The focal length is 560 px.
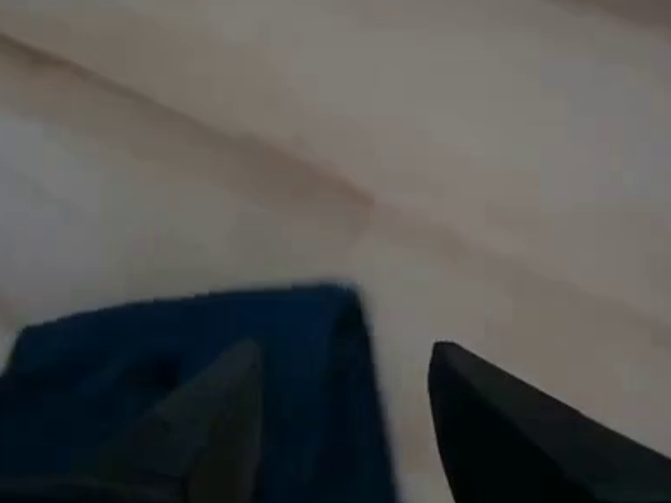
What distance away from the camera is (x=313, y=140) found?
26.2 centimetres

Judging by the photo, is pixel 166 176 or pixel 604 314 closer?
pixel 604 314

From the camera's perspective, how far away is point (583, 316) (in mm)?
225

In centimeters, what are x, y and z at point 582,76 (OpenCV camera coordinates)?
(10.3, -7.3, 24.5)

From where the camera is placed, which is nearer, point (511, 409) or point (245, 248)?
point (511, 409)

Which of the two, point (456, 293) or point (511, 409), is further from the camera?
point (456, 293)

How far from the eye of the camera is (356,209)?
0.824ft

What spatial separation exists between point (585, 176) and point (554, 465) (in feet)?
0.642

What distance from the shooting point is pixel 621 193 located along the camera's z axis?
232 mm

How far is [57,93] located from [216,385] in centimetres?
27.6

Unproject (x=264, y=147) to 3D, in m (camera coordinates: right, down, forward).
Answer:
(-0.034, -0.049, 0.267)

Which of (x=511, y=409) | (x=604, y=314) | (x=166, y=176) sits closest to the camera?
(x=511, y=409)

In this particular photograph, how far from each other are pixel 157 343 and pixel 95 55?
6.42 inches

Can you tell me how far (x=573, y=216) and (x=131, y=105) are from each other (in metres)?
0.217

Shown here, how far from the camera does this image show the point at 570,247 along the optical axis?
0.758ft

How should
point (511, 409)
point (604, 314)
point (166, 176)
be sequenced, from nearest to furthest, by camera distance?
1. point (511, 409)
2. point (604, 314)
3. point (166, 176)

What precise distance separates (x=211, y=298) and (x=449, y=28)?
0.163 meters

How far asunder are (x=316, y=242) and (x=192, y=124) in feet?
0.294

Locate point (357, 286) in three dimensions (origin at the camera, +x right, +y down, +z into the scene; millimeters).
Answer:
(9, 15, 244)

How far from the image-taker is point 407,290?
9.42 inches

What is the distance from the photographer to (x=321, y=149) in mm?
260

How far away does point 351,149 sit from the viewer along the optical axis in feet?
0.846

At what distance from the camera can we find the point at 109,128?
28.6 cm
